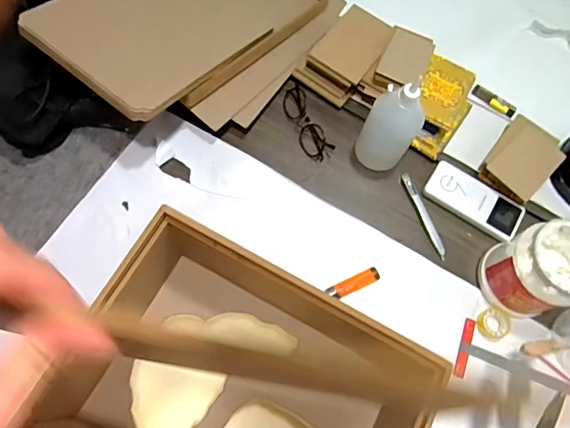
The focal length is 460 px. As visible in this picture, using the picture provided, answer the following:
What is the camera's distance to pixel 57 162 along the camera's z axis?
678 millimetres

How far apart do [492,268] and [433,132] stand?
9.16 inches

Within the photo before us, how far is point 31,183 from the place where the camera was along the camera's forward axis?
66.2 centimetres

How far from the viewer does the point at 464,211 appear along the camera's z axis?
27.95 inches

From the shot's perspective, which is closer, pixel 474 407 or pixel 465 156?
pixel 474 407

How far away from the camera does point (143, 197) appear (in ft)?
2.244

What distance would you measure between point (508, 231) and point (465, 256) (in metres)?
0.077

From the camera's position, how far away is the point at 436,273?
0.683 metres

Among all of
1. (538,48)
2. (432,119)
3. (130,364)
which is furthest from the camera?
(538,48)

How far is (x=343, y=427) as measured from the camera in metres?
0.556

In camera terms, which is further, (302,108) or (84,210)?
(302,108)

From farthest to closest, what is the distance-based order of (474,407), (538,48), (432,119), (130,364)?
(538,48), (432,119), (474,407), (130,364)

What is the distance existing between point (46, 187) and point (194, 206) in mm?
212

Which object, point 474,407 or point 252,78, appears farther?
point 252,78

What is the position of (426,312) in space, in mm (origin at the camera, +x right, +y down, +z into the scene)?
(205, 142, 664)

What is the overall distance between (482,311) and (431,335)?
0.274 feet

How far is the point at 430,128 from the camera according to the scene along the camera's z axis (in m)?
0.742

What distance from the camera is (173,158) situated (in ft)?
2.338

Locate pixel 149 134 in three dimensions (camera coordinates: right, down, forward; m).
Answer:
(-0.211, -0.123, 0.716)

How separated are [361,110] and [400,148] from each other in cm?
13.1

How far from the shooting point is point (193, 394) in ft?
1.909

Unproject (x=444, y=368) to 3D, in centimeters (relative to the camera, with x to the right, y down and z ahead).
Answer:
(15.8, 15.4, 45.8)

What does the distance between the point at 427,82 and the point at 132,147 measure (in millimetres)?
473
